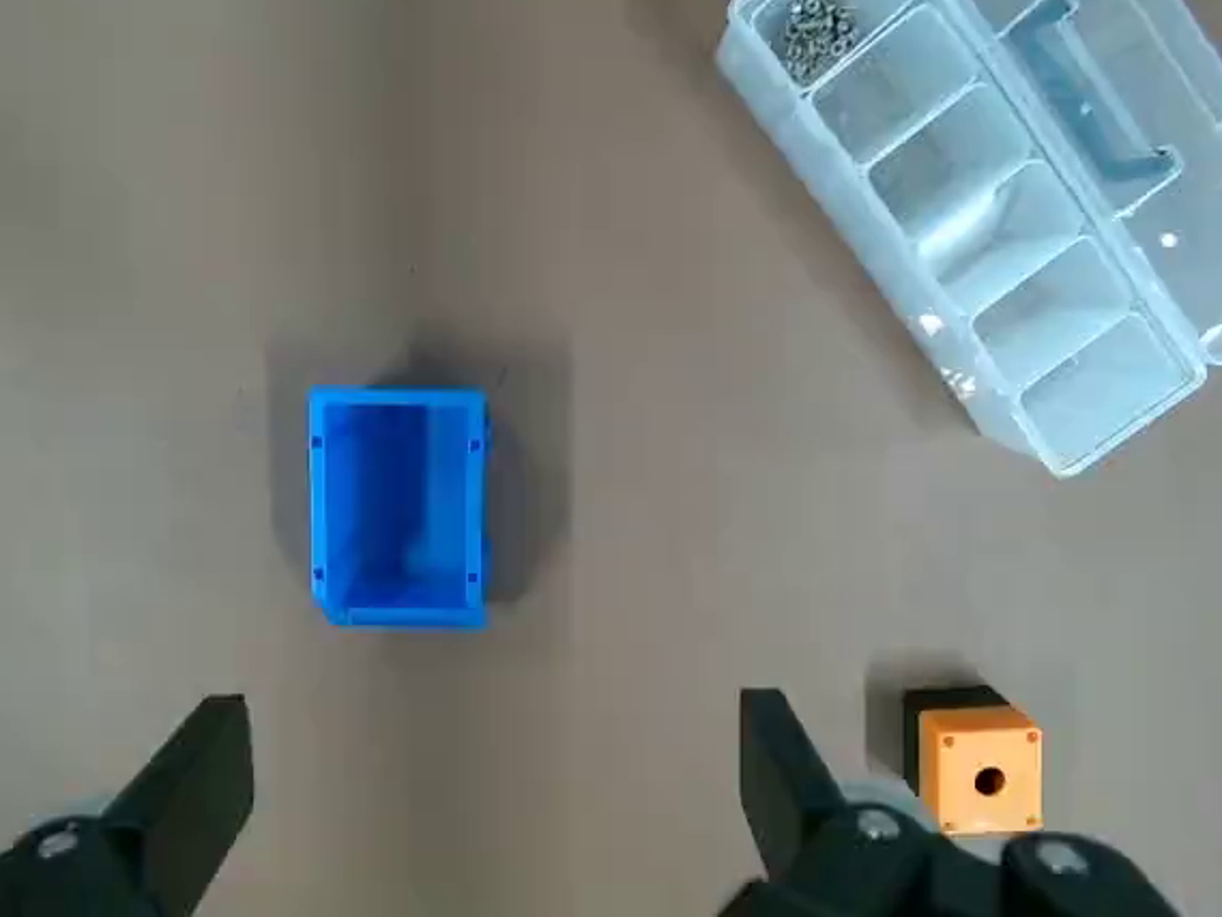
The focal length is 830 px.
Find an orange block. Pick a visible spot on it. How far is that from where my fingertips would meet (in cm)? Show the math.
Where the fingertips would meet: at (502, 696), depth ~ 15.6 cm
Orange block: at (973, 759), depth ~ 57.1 cm
Forward = object depth - fingertip depth = 57.1 - 15.6 = 41.5 cm
Right of the fingertips ~ 30.3 cm
Down from the fingertips ~ 19.1 cm
Distance = sqrt(forward**2 + right**2 + down**2) = sqrt(41.5**2 + 30.3**2 + 19.1**2) = 54.8 cm
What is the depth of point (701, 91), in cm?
57.8
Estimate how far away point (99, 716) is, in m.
0.650
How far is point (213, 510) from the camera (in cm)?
62.6
